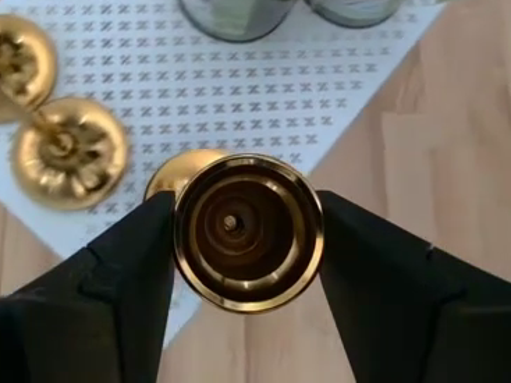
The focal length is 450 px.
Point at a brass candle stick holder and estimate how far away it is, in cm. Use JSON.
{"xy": [249, 241], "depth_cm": 10.6}
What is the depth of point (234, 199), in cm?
10.5
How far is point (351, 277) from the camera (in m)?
0.082
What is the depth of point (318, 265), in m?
0.093
